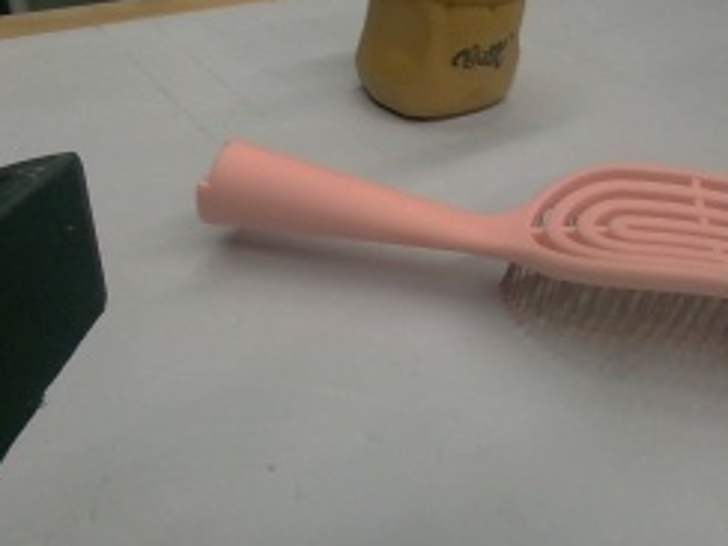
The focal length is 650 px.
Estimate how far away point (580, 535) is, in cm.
15.6
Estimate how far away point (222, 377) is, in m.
0.187
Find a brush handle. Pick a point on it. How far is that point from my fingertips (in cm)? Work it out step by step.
Where the fingertips would meet: at (420, 190), depth ≈ 10.8 cm
Brush handle: at (267, 192), depth ≈ 21.3 cm
Ahead = object depth − fingertip depth = 21.3 − 10.8 = 10.5 cm
Right of the fingertips ≈ -4.6 cm
Down from the fingertips ≈ -0.4 cm
Distance = √(ahead² + right² + down²) = √(10.5² + (-4.6)² + (-0.4)²) = 11.5 cm
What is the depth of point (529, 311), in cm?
21.8
